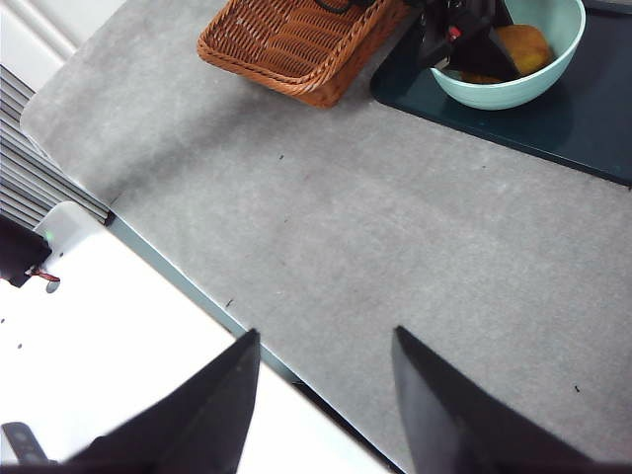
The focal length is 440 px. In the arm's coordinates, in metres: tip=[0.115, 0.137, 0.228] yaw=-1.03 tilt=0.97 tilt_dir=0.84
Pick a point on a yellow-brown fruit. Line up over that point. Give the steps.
Yellow-brown fruit: pixel (523, 44)
Where the gripper would land: (450, 436)
Error right in the image ≈ 0.103 m
Error up in the image ≈ 0.268 m
Image right, in the arm's axes = (cos(yaw), sin(yaw)) = (cos(-1.03), sin(-1.03)) = (0.515, -0.857)
Image up, in the arm's axes = (-sin(yaw), cos(yaw)) = (0.857, 0.515)
Move = error right × image right + error up × image up = 0.103 × (0.515, -0.857) + 0.268 × (0.857, 0.515) = (0.283, 0.050) m
Goal = tip + move = (0.115, 0.137) + (0.283, 0.050) = (0.398, 0.187) m
Distance to move = √(0.283² + 0.050²) = 0.287 m
Lined up before moving (within 0.02 m)? 0.287 ≥ 0.02, so no
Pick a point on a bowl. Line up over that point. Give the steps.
Bowl: pixel (513, 89)
Where the gripper would land: (450, 436)
Error right in the image ≈ 0.087 m
Error up in the image ≈ 0.224 m
Image right, in the arm's axes = (cos(yaw), sin(yaw)) = (cos(-1.03), sin(-1.03)) = (0.515, -0.857)
Image up, in the arm's axes = (-sin(yaw), cos(yaw)) = (0.857, 0.515)
Move = error right × image right + error up × image up = 0.087 × (0.515, -0.857) + 0.224 × (0.857, 0.515) = (0.237, 0.041) m
Goal = tip + move = (0.115, 0.137) + (0.237, 0.041) = (0.352, 0.178) m
Distance to move = √(0.237² + 0.041²) = 0.241 m
Lined up before moving (within 0.02 m)? 0.241 ≥ 0.02, so no
